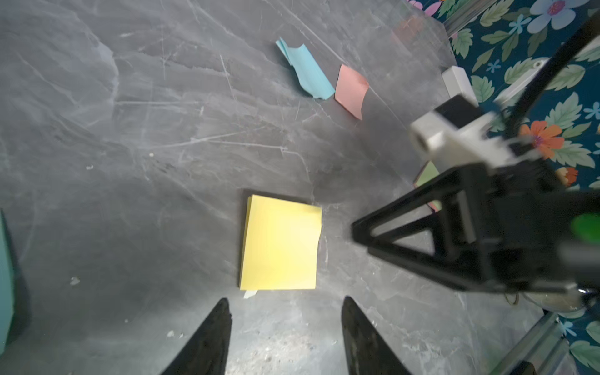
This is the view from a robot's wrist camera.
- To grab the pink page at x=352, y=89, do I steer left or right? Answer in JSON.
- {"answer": "right"}
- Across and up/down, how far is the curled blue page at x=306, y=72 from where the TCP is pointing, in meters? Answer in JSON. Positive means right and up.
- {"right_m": 0.022, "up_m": 0.091}
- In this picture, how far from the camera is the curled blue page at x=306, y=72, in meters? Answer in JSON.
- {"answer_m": 0.279}
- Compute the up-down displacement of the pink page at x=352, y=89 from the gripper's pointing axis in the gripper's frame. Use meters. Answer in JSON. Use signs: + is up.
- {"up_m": 0.070}
